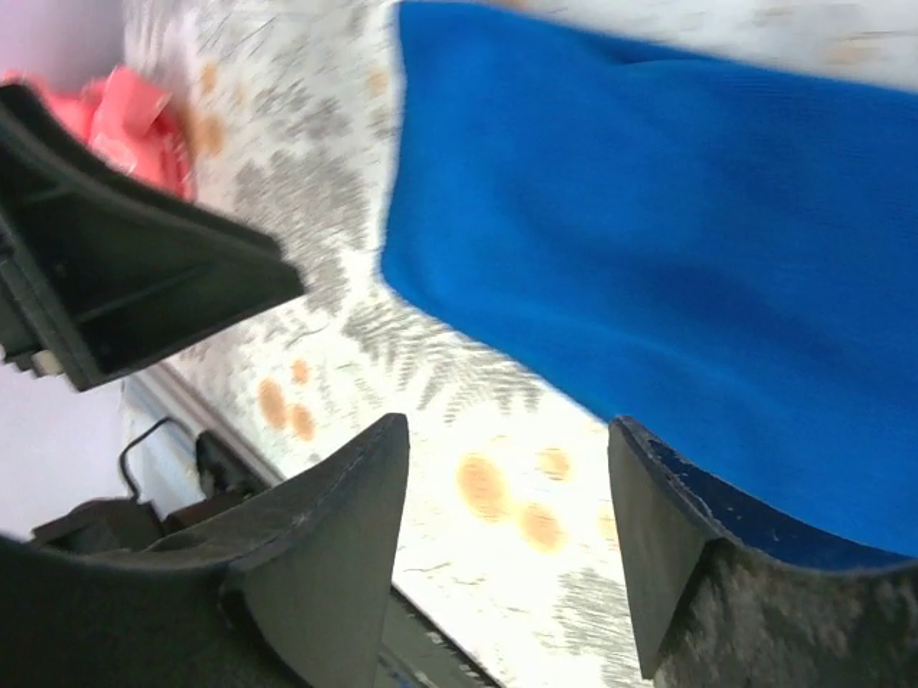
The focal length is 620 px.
am i left of the blue towel near 781,257
yes

Find the depth of the blue towel near 781,257. Reply in plain English.
The z-distance from the camera to the blue towel near 781,257 is 21.4 cm.

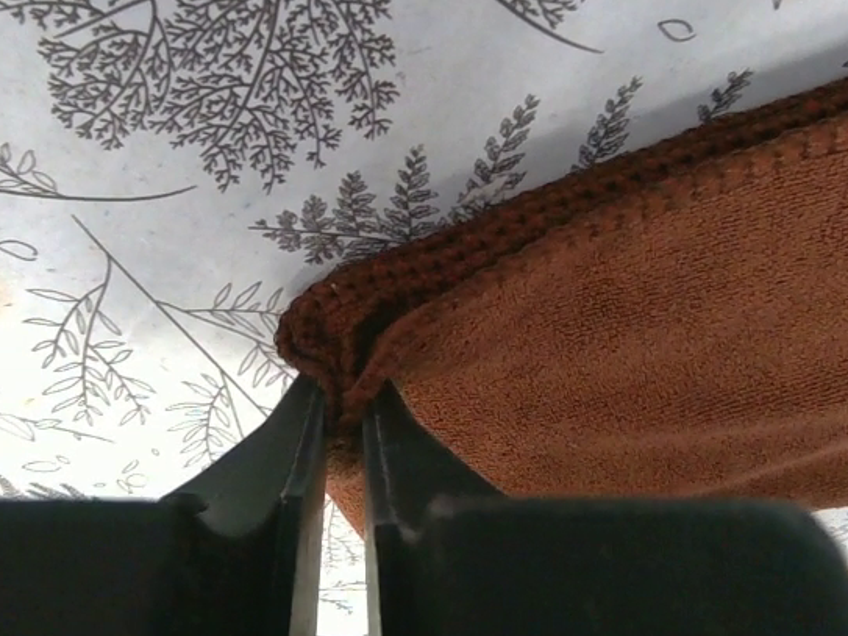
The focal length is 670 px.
am i left of the brown towel near 714,322
yes

Find the depth of the brown towel near 714,322. Reply in plain English.
The z-distance from the camera to the brown towel near 714,322 is 14.9 cm.

